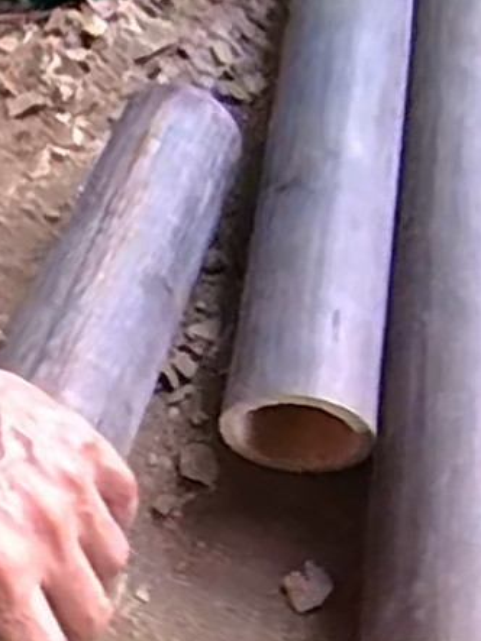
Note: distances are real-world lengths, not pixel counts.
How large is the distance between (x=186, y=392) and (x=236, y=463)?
5.2 centimetres

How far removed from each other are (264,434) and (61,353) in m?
0.104

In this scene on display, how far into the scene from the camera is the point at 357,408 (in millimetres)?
437

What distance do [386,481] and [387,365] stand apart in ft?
0.188

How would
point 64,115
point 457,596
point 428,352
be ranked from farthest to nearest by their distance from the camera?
point 64,115 > point 428,352 > point 457,596

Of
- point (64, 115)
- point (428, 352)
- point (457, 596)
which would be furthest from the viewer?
point (64, 115)

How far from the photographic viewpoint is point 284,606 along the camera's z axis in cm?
45.7

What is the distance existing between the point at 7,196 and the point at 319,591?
301mm

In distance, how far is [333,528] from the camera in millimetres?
467

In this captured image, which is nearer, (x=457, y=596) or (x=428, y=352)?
(x=457, y=596)

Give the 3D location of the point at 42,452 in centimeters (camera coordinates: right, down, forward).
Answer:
(-7.3, 4.9, 36.2)

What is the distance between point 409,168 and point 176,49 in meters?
0.205

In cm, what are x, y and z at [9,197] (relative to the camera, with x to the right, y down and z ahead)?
(-13.7, -7.2, 59.9)

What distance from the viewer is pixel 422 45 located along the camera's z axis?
22.37 inches

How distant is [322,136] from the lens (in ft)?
1.698

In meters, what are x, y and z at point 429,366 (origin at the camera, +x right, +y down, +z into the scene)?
(0.083, 0.021, 0.446)

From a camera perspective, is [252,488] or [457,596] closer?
[457,596]

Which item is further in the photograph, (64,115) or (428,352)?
(64,115)

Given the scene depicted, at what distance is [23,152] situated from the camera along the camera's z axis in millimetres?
617

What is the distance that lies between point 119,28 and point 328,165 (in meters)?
0.237

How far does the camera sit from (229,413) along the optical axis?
46.0cm

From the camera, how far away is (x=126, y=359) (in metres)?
0.437

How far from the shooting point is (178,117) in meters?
0.528
